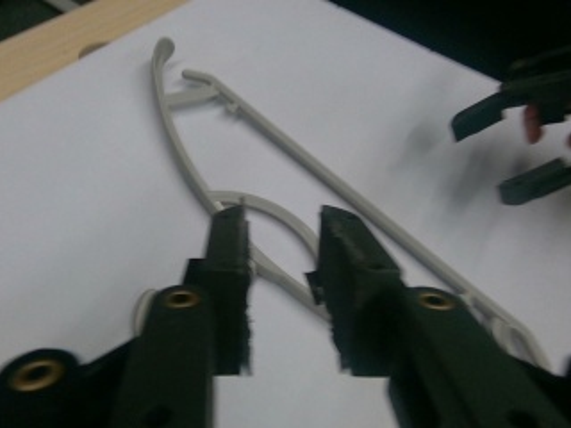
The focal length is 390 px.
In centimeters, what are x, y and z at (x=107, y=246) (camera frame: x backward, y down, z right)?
(-24.7, 2.2, -11.8)

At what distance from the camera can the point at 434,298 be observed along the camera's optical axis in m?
0.075

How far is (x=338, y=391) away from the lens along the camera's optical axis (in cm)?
22.9

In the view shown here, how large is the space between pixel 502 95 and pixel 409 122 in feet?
0.295

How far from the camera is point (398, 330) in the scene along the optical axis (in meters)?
0.073

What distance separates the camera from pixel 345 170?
13.11 inches

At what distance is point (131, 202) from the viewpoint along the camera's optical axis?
0.886ft

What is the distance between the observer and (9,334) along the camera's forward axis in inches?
8.08

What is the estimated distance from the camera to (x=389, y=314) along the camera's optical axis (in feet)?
0.253

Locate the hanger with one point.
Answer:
(372,214)

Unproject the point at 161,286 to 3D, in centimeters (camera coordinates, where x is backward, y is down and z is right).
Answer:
(-24.1, 4.6, -7.9)

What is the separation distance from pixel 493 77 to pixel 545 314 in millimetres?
322

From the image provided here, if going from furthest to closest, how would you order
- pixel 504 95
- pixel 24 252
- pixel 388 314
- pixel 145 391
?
pixel 504 95 → pixel 24 252 → pixel 388 314 → pixel 145 391

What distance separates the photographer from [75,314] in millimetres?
219

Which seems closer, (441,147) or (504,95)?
(504,95)

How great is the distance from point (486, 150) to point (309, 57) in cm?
19.8

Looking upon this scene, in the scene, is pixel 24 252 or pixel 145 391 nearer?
pixel 145 391

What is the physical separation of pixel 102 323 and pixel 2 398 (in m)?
0.186
